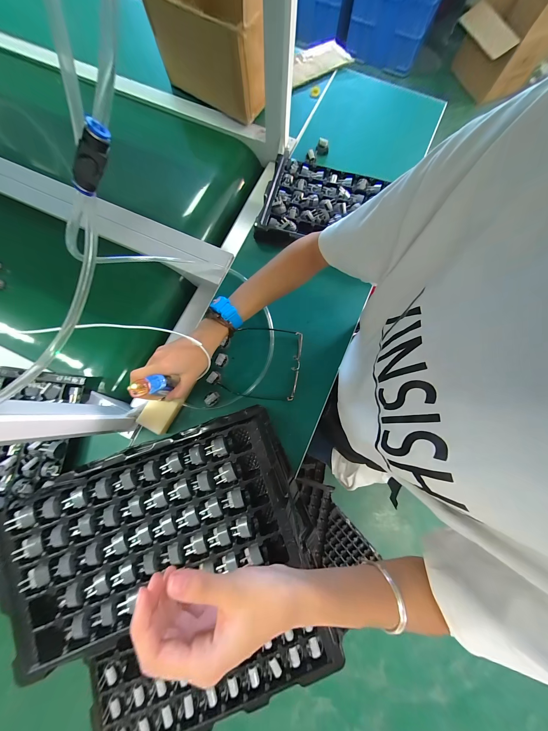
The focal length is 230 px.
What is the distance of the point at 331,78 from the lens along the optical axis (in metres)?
0.56

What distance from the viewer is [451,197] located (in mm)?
194

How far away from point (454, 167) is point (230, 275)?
15.25 inches

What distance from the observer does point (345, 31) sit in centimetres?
113.9

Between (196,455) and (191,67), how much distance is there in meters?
0.82

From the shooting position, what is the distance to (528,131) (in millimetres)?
151

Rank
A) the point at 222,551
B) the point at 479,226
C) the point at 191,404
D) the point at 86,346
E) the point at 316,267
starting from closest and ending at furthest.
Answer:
the point at 479,226 < the point at 222,551 < the point at 316,267 < the point at 191,404 < the point at 86,346

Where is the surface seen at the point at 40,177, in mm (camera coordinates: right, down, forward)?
(-541, -436, 535)

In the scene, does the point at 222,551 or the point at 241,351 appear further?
the point at 241,351

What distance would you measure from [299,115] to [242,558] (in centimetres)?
98.6

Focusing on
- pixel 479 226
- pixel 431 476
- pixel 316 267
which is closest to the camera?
pixel 479 226

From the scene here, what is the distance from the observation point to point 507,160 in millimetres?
162

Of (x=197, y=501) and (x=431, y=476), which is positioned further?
(x=197, y=501)

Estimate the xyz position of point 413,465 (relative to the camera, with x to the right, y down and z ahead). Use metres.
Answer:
(0.143, 0.102, 0.237)

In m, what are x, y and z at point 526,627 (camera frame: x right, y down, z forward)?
(0.199, 0.207, 0.182)

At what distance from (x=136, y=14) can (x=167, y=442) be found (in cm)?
87.2

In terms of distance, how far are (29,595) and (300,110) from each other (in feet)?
3.51

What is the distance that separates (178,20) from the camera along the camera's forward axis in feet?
1.44

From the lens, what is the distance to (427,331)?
228 millimetres

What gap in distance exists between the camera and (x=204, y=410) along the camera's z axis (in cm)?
42.7

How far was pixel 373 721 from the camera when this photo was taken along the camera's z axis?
3.078 ft

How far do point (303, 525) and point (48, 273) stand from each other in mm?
769

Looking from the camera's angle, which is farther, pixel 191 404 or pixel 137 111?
pixel 137 111
